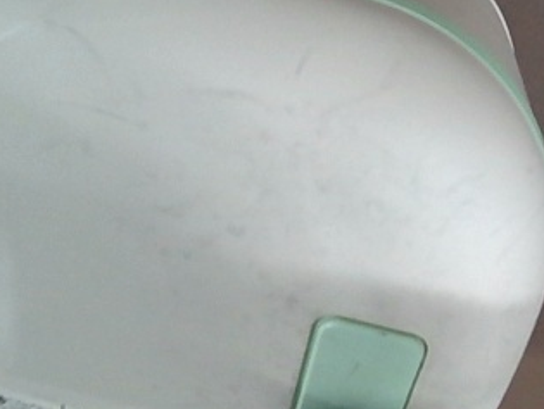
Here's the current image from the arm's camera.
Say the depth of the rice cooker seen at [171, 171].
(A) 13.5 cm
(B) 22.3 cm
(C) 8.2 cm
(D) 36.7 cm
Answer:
(A) 13.5 cm
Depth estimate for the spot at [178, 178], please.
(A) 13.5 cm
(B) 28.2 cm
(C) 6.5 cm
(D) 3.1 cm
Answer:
(A) 13.5 cm
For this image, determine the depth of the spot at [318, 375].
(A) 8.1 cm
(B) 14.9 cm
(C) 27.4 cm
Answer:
(B) 14.9 cm
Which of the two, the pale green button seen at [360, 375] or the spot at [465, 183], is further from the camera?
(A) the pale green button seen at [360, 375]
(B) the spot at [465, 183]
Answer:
(A) the pale green button seen at [360, 375]
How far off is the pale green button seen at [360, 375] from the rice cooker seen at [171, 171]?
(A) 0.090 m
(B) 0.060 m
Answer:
(B) 0.060 m
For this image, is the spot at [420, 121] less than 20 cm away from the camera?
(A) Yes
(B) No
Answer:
(A) Yes
